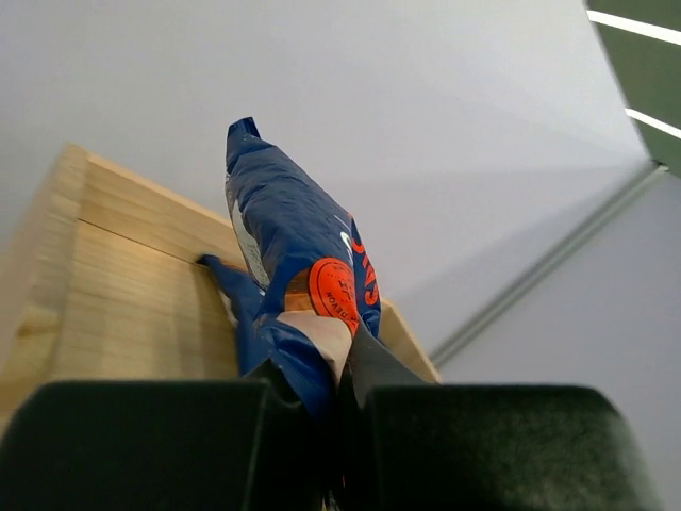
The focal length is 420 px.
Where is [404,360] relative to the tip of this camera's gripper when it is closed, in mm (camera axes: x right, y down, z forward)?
(76, 101, 344)

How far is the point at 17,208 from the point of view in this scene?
448 mm

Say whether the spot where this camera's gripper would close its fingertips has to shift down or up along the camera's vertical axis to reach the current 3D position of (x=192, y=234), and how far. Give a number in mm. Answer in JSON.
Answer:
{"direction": "up", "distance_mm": 41}

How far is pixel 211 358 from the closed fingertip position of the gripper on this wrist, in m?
0.199

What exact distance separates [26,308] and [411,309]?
0.706m

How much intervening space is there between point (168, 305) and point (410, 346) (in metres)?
0.286

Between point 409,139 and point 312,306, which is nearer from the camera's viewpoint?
point 312,306

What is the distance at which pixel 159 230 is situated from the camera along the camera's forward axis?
351mm

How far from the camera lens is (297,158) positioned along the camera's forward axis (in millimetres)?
528

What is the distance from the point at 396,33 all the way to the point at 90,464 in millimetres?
530

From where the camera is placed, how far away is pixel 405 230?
0.680 metres

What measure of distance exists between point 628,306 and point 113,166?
2.710 ft

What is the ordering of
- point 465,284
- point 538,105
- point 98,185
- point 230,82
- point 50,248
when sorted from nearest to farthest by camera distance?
point 50,248 → point 98,185 → point 230,82 → point 538,105 → point 465,284

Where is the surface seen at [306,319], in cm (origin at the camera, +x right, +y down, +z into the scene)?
(-0.8, 1.3, 9.1)

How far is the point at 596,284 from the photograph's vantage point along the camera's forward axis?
0.789 metres

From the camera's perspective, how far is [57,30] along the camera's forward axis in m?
0.371

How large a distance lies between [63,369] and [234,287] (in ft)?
0.511

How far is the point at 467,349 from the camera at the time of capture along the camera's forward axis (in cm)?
91.1

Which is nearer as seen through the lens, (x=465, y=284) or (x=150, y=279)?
(x=150, y=279)

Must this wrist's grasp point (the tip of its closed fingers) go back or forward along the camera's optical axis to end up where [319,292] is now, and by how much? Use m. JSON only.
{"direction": "back", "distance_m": 0.053}

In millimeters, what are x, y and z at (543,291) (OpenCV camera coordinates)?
(415, 66, 852)

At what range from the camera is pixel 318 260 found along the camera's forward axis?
10.2cm

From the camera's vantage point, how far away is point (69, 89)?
1.309 feet

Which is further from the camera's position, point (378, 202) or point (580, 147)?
point (580, 147)

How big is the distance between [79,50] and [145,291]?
249 mm

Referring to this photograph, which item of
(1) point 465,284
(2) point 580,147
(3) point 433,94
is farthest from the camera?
(1) point 465,284

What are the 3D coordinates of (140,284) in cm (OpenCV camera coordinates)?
(-15.5, 2.0, 31.8)
